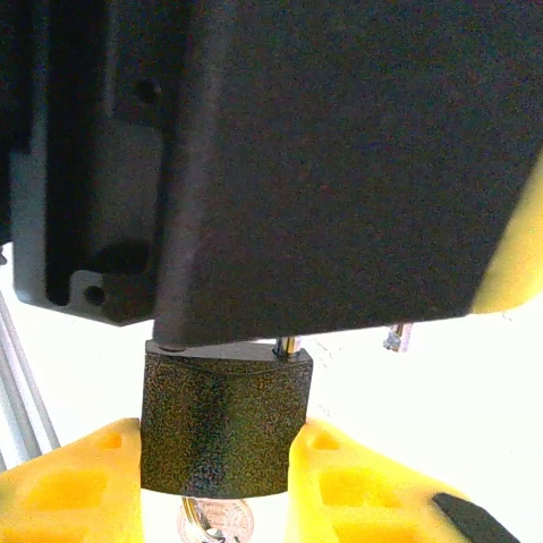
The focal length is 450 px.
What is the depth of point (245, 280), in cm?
4.8
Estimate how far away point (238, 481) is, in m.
0.082
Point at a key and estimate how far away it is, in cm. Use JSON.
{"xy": [213, 524], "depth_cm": 9.6}
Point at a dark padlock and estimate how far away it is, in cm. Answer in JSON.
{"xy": [217, 425], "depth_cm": 8.1}
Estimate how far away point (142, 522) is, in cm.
6.7
